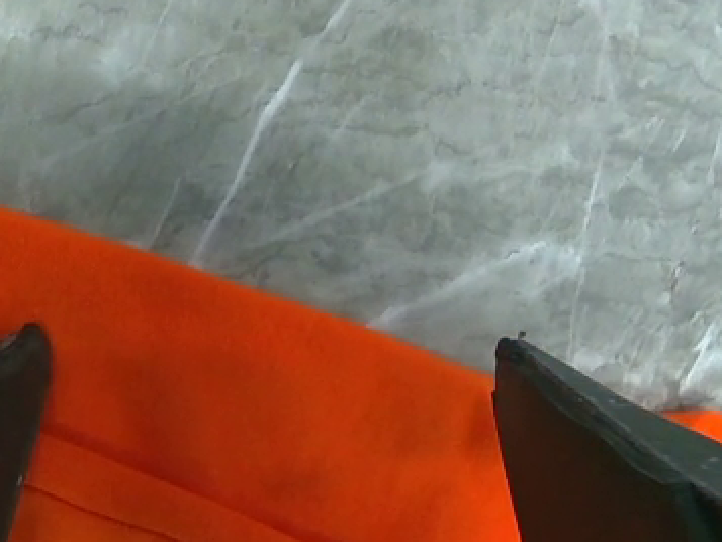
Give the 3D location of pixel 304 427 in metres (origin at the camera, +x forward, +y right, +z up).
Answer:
(0.180, -0.013, -0.036)

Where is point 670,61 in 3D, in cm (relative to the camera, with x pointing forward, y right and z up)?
(20.6, 7.8, 5.3)

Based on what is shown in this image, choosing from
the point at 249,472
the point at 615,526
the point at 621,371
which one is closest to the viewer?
the point at 615,526

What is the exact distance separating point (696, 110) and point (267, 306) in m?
0.127

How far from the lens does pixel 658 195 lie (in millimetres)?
213

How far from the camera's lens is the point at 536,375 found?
0.416 feet

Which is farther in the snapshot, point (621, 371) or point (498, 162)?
point (621, 371)

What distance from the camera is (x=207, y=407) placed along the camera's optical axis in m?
0.171

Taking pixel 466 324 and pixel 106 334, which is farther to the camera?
pixel 466 324

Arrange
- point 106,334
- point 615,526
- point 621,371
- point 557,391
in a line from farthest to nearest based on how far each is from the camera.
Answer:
point 621,371 > point 106,334 > point 557,391 > point 615,526

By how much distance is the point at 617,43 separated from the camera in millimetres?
198

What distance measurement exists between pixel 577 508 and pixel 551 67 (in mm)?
116

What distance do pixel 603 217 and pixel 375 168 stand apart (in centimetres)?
6.7

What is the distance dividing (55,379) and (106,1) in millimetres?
75

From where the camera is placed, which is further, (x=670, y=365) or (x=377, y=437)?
(x=670, y=365)

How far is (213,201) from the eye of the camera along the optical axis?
6.28 inches

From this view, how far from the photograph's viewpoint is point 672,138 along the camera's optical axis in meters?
0.212

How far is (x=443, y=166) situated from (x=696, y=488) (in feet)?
0.366

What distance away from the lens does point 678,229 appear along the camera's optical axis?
21.9 centimetres

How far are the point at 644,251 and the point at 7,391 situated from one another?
0.161m

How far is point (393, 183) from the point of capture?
0.583 ft

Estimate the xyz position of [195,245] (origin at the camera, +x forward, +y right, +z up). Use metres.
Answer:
(0.160, -0.034, 0.005)

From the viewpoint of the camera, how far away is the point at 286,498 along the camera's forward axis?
184mm
